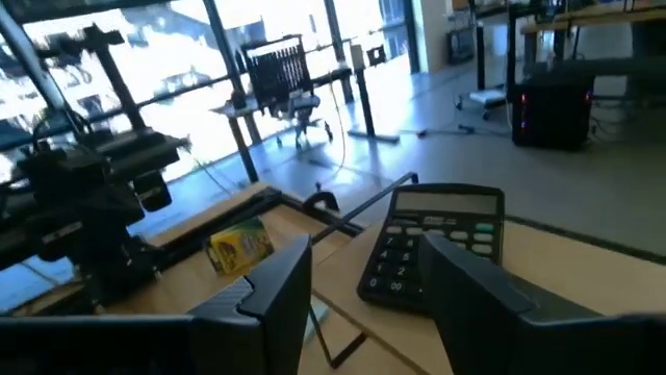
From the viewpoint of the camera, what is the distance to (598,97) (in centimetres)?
304.7

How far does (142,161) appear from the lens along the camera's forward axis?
980 mm

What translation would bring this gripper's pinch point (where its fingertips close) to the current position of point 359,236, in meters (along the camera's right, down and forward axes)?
(0.014, 0.039, 0.294)

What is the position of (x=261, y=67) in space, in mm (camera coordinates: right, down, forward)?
(-554, -867, 2401)

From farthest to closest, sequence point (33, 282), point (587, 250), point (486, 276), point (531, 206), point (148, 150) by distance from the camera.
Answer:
point (531, 206) > point (148, 150) > point (33, 282) > point (587, 250) > point (486, 276)

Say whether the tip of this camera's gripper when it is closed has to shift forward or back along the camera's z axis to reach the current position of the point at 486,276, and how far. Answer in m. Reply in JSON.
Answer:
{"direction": "back", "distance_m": 0.035}

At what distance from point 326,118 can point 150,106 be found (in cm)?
198.4

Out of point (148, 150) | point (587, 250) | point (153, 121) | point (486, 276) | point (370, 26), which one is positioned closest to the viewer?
point (486, 276)

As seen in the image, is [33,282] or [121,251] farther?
[33,282]

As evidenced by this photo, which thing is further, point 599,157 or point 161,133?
point 599,157

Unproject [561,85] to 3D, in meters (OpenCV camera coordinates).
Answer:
(1.723, -0.797, 2.594)

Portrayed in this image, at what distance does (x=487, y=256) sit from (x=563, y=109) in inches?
116.51

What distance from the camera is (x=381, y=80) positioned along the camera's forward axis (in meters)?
5.000

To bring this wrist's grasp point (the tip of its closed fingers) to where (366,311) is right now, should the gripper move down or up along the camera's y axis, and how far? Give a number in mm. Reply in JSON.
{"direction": "down", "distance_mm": 92}

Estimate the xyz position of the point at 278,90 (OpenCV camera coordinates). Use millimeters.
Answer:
(-459, -741, 2533)

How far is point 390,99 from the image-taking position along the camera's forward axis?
193.65 inches

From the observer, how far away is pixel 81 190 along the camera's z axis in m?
0.508

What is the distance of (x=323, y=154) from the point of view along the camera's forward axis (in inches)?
143.77

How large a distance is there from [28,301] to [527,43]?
3.754 metres

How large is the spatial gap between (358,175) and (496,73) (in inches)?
95.76

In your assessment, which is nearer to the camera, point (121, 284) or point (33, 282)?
point (121, 284)

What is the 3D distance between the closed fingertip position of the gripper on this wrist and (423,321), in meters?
0.203

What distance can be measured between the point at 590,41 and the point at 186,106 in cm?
410.5

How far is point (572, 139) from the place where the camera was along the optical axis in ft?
8.890

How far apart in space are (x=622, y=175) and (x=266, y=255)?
8.560ft

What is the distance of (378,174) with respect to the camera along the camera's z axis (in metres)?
2.950

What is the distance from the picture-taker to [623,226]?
1834 millimetres
